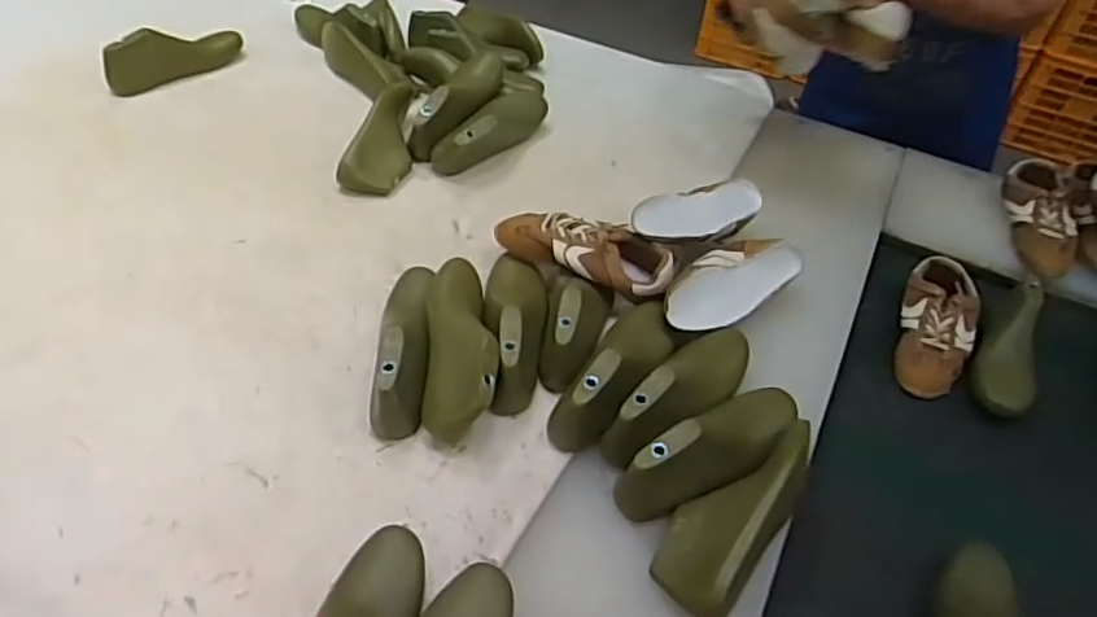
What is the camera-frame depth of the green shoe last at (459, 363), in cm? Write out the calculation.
Edges: (460, 257), (451, 444)
True size across the line of sight: about 21.5 cm
Size in the image = sqrt((460 - 451)^2 + (444 - 257)^2) = 187 px
Focal length: about 730 px
Depth = focal length * true size / size in the image = 730 * 21.5 / 187 = 83.9 cm
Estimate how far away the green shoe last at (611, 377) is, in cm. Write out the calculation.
Edges: (664, 309), (551, 443)
True size across the line of sight: about 19.7 cm
Size in the image = sqrt((664 - 551)^2 + (443 - 309)^2) = 175 px
Depth = focal length * true size / size in the image = 730 * 19.7 / 175 = 82.2 cm
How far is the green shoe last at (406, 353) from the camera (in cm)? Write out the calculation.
Edges: (413, 267), (390, 440)
True size across the line of sight: about 20.1 cm
Size in the image = sqrt((413 - 390)^2 + (440 - 267)^2) = 175 px
Depth = focal length * true size / size in the image = 730 * 20.1 / 175 = 83.8 cm
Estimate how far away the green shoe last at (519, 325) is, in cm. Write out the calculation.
Edges: (515, 258), (515, 415)
True size across the line of sight: about 18.6 cm
Size in the image = 415 - 258 = 157 px
Depth = focal length * true size / size in the image = 730 * 18.6 / 157 = 86.5 cm
